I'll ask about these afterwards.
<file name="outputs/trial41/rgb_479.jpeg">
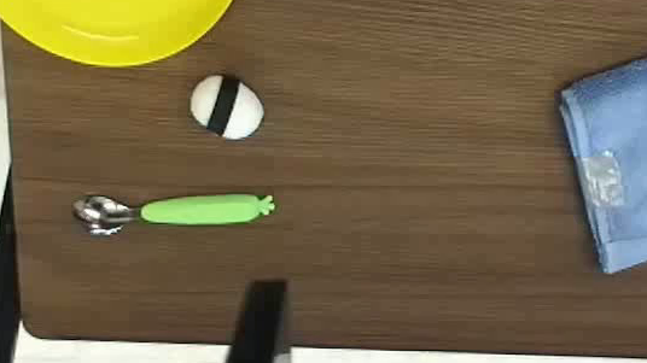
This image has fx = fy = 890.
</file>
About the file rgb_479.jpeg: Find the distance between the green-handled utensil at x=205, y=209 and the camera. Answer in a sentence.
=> In camera coordinates, the green-handled utensil at x=205, y=209 has a depth of 668 millimeters.
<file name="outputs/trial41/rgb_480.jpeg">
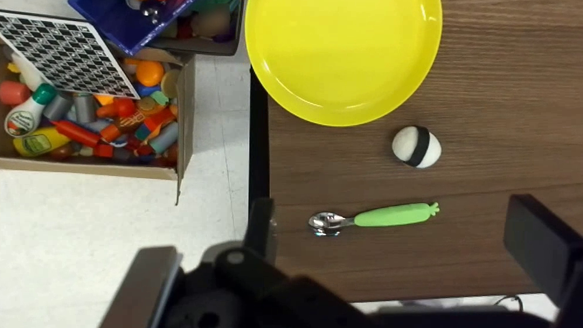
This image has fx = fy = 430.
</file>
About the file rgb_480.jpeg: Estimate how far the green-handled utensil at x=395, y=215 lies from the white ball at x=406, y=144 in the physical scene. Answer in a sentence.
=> Taking depth into account, the white ball at x=406, y=144 and the green-handled utensil at x=395, y=215 are 98 millimeters apart.
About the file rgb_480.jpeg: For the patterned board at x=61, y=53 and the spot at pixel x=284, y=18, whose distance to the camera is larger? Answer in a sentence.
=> Comparing the spot at pixel x=284, y=18 and the patterned board at x=61, y=53, the more distant object is the patterned board at x=61, y=53.
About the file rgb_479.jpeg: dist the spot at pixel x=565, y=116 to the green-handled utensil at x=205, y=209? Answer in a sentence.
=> The 3D distance between the spot at pixel x=565, y=116 and the green-handled utensil at x=205, y=209 comes to 273 millimeters.
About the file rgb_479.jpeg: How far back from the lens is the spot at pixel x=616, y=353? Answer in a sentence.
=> The range from the camera to the spot at pixel x=616, y=353 is 749 millimeters.
